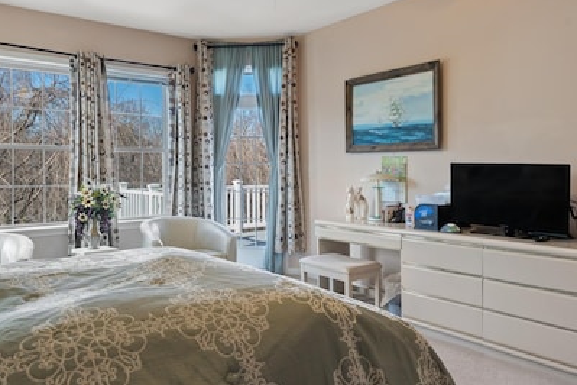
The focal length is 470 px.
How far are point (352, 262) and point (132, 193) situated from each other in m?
2.52

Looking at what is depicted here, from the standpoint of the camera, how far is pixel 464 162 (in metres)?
3.82

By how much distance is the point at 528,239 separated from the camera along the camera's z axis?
10.4ft

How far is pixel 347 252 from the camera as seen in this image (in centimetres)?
473

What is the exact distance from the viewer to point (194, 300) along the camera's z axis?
55.2 inches

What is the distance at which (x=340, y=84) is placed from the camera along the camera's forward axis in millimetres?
4776

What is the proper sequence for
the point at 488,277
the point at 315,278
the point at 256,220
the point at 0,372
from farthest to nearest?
1. the point at 256,220
2. the point at 315,278
3. the point at 488,277
4. the point at 0,372

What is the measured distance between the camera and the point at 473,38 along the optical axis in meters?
3.73

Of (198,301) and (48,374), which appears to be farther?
(198,301)

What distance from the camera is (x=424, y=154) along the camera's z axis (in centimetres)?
414

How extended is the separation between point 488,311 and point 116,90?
3962 mm

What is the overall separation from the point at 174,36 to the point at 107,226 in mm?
2267

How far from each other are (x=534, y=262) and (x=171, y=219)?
9.71 ft

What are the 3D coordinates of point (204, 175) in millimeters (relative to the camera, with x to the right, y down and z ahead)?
(-931, -185, 5084)

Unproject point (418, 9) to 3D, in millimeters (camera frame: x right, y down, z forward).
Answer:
(1108, -1575, 4060)

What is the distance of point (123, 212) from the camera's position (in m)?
4.98

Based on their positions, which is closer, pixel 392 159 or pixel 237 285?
pixel 237 285

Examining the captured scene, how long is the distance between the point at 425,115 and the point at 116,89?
3.10 metres

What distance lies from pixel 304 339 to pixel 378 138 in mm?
3297

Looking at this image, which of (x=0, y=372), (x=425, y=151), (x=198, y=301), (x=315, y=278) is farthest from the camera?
(x=315, y=278)

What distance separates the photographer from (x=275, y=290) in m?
1.53

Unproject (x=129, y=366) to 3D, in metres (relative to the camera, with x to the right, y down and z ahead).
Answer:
(-0.38, 0.41, 1.09)

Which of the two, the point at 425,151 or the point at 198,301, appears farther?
the point at 425,151
